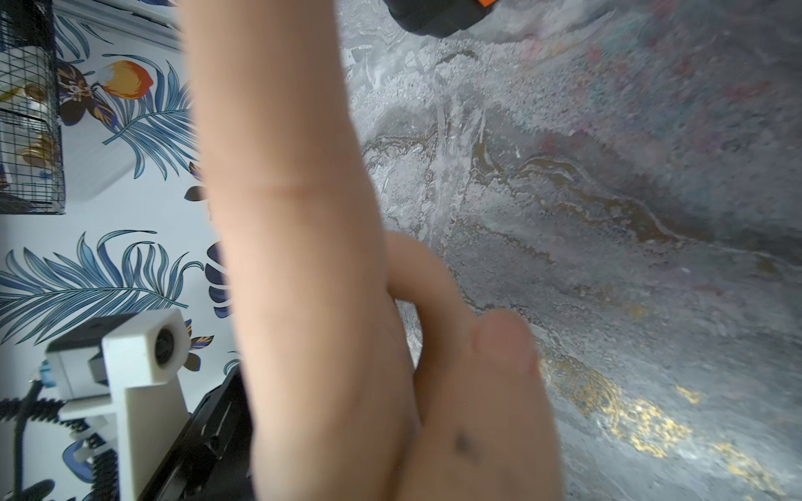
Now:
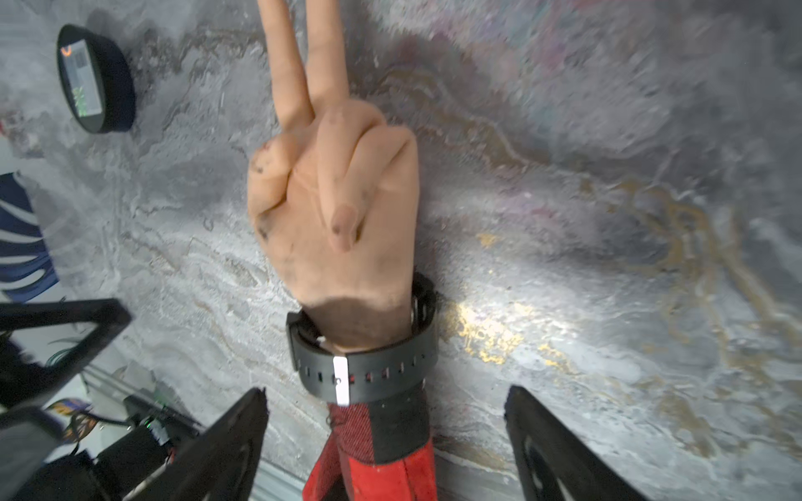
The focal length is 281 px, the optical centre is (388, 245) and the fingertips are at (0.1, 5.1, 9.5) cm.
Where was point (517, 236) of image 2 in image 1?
[675, 311]
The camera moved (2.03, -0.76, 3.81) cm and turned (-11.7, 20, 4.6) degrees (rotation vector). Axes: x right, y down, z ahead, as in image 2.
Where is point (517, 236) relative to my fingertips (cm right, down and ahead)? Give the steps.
Same point in image 1: (675, 311)
Lens distortion: small
Corrected for the turn = (675, 311) rotated by (11.7, -20, -4.6) degrees = (521, 230)
Disparity in y = 230 - 236 = -6 px, too small to triangulate
Depth: about 14.3 cm
Right of the camera = (x - centre x) * depth / focal length = (517 - 388) * 14.3 / 281 = 6.6 cm
Down from the camera = (y - centre y) * depth / focal length = (236 - 245) * 14.3 / 281 = -0.5 cm
From the fingertips = (right, down, depth) - fingertips = (6.6, -0.5, 14.3) - (0.1, 5.1, 9.5) = (6.5, -5.6, 4.8) cm
Between the fingers? no
